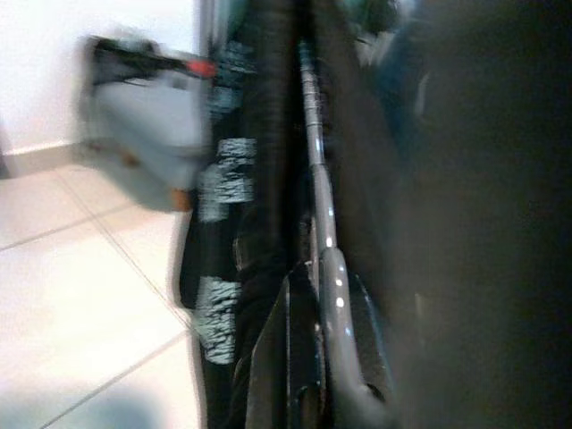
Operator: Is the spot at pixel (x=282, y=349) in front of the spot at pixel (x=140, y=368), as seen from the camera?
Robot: yes
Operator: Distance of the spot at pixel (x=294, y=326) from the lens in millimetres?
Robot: around 77 mm
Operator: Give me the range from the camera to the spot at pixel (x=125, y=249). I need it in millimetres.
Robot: around 1070 mm
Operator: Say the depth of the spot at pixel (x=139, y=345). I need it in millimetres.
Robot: around 889 mm
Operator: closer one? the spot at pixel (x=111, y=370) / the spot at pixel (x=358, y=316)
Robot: the spot at pixel (x=358, y=316)
